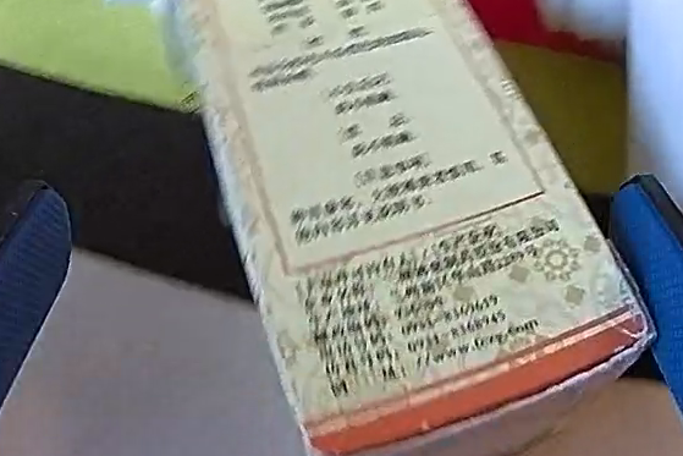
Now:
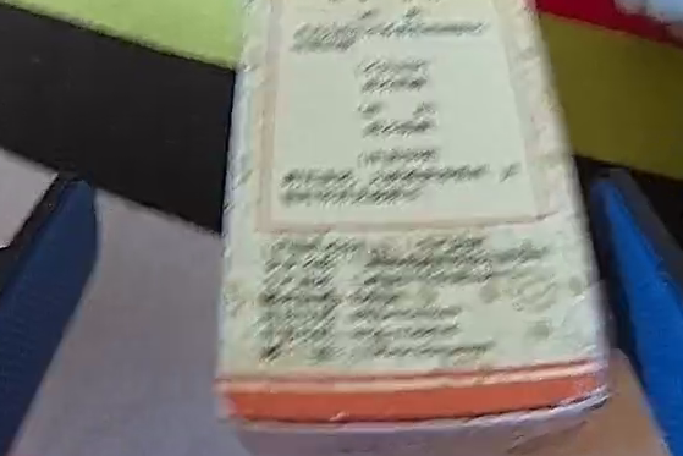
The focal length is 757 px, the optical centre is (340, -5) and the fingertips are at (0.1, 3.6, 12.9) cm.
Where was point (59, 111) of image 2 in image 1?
out of view
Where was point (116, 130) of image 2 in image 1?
[49, 172]
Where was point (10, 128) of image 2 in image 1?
out of view
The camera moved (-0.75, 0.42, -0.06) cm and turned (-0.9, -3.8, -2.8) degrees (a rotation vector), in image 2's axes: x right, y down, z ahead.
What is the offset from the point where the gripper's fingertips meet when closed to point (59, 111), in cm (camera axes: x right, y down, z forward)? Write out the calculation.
In image 1: out of view, so can't triangulate
Depth by eye ~ 18.2 cm
Right of the camera ~ -7.2 cm
Down from the camera ~ 3.0 cm
From the fingertips = (right, down, depth) - fingertips = (-7.2, 3.0, 18.2) - (0.1, 3.6, 12.9) = (-7.3, -0.6, 5.3) cm
If I closed now, would that point be between the fingertips? no
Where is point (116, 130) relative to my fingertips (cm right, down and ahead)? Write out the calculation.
In image 1: (49, 172)
Lens distortion: too large to triangulate
Depth by eye ~ 17.8 cm
Right of the camera ~ -5.5 cm
Down from the camera ~ 3.3 cm
From the fingertips = (right, down, depth) - fingertips = (-5.5, 3.3, 17.8) - (0.1, 3.6, 12.9) = (-5.6, -0.3, 4.9) cm
If I closed now, would that point be between the fingertips? no
